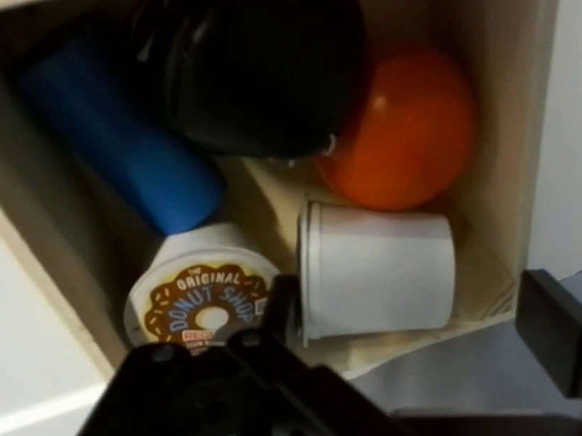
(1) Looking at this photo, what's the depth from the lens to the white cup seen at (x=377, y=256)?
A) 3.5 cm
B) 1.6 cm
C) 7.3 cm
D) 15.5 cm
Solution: D
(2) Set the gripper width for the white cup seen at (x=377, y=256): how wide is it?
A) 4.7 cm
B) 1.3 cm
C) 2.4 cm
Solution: A
